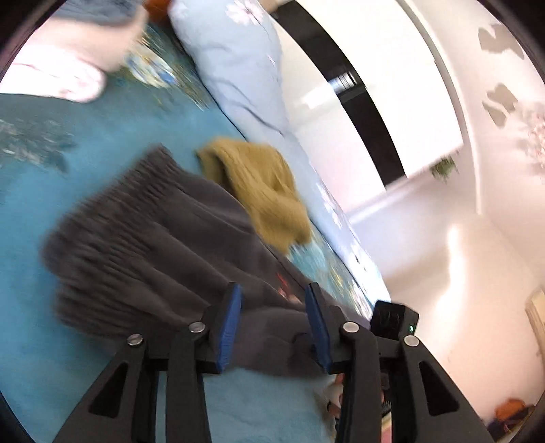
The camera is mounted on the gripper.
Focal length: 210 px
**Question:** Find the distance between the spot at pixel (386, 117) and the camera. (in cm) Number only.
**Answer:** 139.5

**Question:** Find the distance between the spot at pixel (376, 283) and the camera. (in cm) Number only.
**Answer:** 106.5

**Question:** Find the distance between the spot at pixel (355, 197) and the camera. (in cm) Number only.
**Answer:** 190.6

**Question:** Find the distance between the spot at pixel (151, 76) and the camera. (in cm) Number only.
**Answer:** 26.7

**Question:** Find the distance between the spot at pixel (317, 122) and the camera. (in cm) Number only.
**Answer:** 150.4

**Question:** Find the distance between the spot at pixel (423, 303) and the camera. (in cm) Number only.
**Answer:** 171.5

